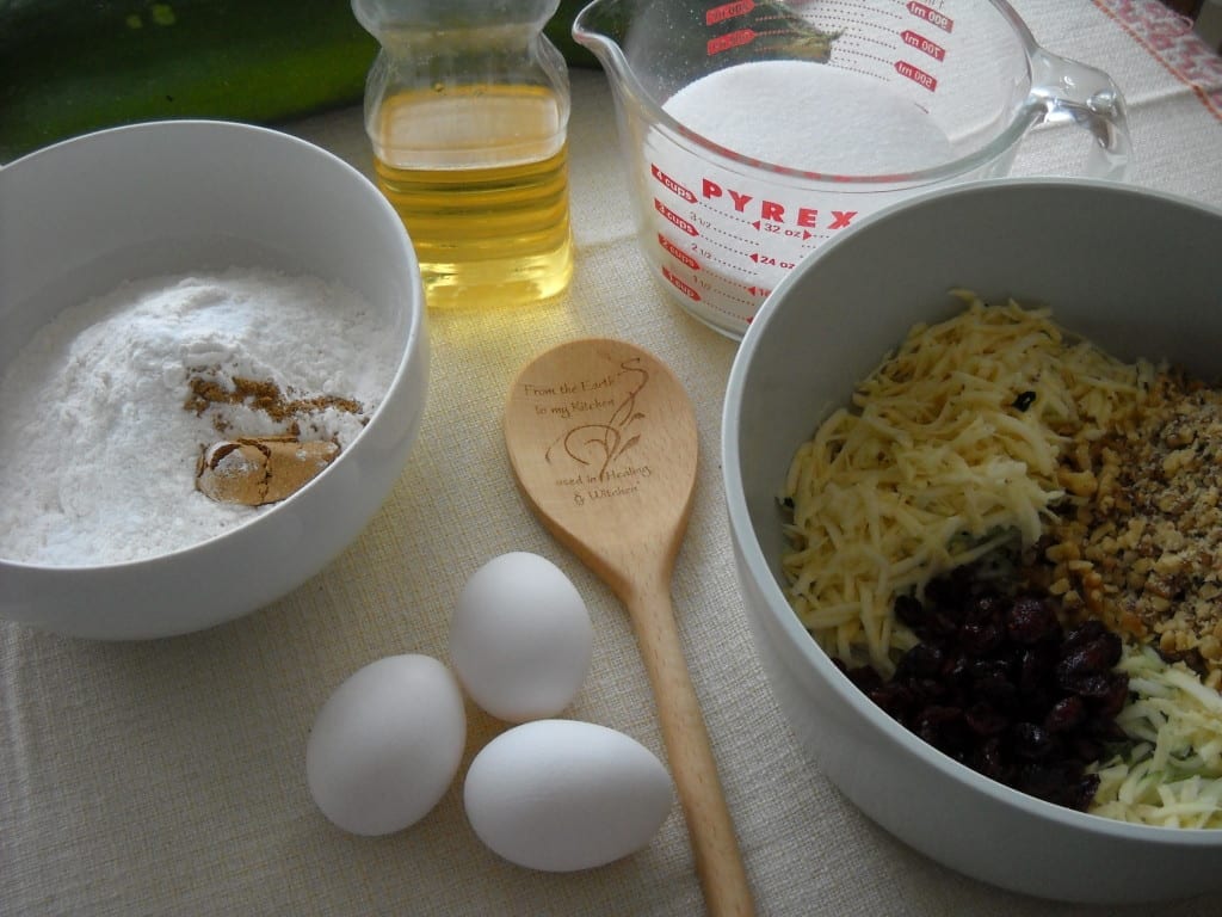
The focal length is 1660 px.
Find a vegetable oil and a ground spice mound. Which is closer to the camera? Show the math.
Vegetable oil: pixel (479, 190), depth ≈ 62.6 cm
Ground spice mound: pixel (260, 401), depth ≈ 54.1 cm
Comparison: 54.1 < 62.6
Closer to the camera: ground spice mound
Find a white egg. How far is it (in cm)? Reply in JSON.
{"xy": [566, 794], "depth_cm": 47.8}
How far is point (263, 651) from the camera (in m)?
0.54
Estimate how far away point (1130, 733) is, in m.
0.49
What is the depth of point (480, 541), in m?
0.57
